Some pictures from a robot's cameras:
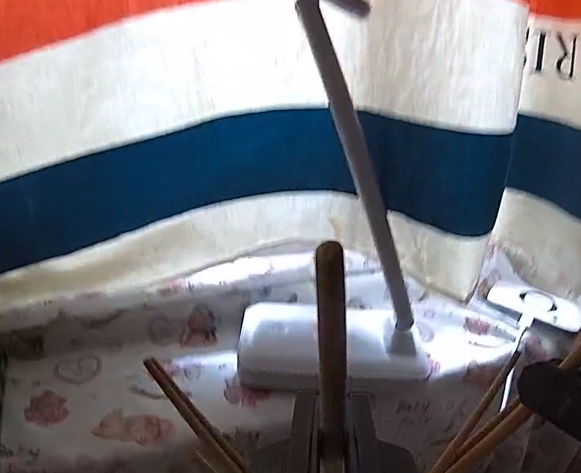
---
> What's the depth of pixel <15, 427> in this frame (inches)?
8.7
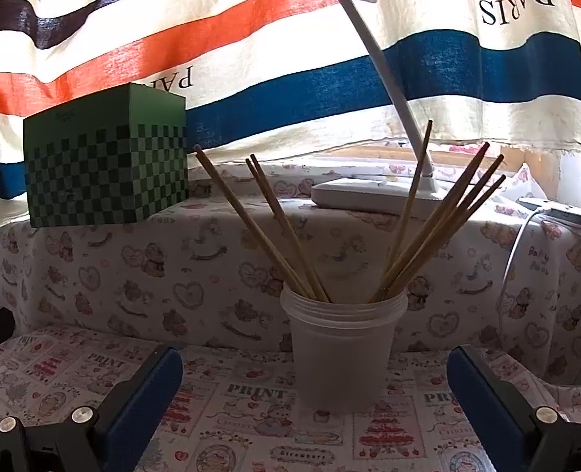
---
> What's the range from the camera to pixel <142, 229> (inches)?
11.7
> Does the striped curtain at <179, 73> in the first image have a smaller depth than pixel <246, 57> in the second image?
yes
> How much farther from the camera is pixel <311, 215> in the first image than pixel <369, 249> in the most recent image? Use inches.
2.2
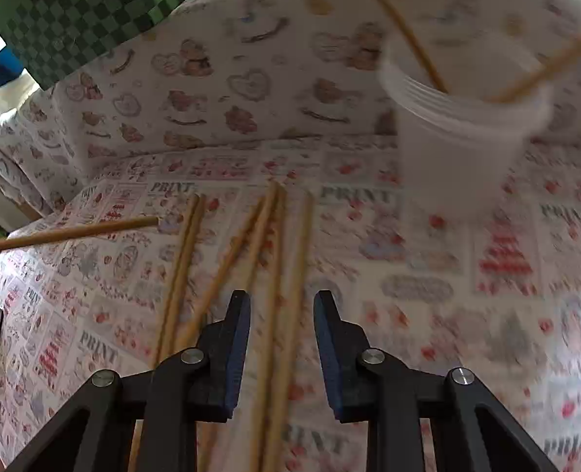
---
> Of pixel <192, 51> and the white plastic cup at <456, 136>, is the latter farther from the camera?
no
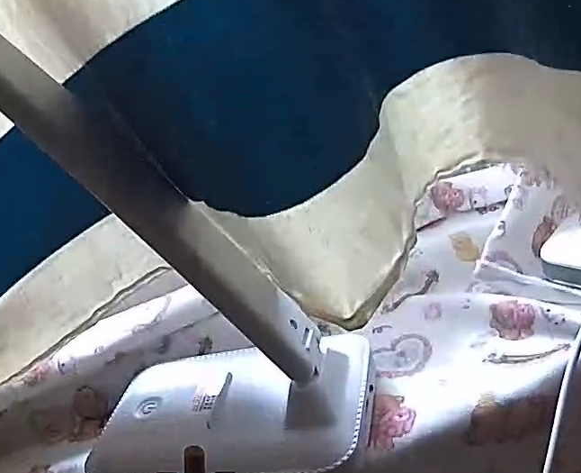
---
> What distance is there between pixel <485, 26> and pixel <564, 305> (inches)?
5.2
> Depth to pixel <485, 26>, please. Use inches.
7.4
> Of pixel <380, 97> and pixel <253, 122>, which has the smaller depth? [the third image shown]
pixel <380, 97>
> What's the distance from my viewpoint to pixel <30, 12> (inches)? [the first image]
9.3
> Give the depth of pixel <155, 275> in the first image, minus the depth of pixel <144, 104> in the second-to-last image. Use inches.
2.8
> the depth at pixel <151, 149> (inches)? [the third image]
11.9
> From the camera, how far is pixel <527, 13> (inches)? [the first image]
8.5
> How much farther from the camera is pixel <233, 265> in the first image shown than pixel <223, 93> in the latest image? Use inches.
8.1
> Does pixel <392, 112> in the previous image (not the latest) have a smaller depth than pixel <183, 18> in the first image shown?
yes
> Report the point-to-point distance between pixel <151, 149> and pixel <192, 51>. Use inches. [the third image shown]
5.8
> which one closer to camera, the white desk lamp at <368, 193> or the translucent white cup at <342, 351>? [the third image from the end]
translucent white cup
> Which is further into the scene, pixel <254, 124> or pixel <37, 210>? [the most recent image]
pixel <37, 210>
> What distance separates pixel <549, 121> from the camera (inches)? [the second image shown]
7.9
